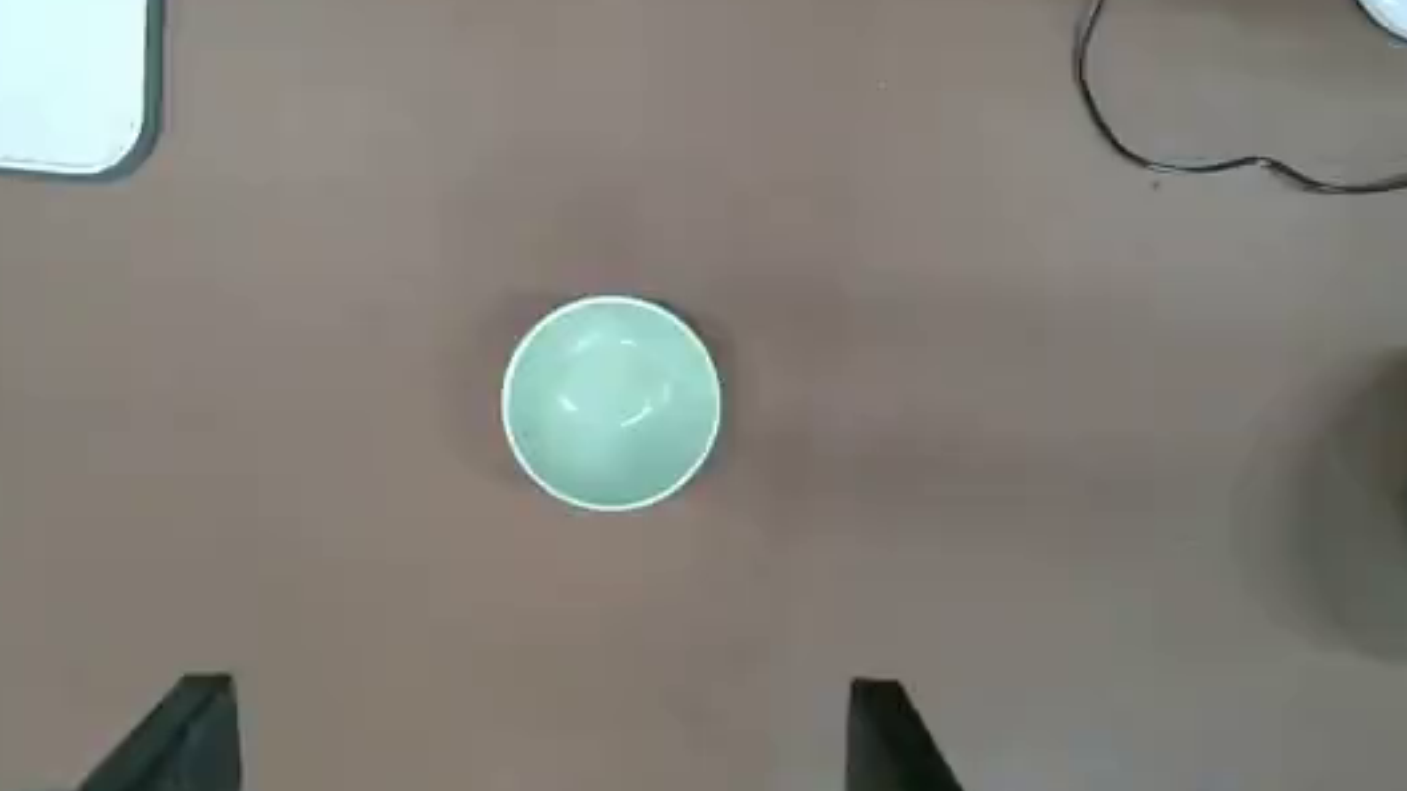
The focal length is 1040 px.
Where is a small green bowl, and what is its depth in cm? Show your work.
Position in the image: (614, 406)
Opposite edges: (502, 404), (723, 404)
Size in pixels = 723 - 502 = 221 px
Actual size: about 12.4 cm
Depth = focal length * actual size / size in pixels = 1040 * 12.4 / 221 = 58.4 cm
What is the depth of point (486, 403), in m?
0.623
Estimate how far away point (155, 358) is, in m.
0.619
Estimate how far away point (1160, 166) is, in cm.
59.9
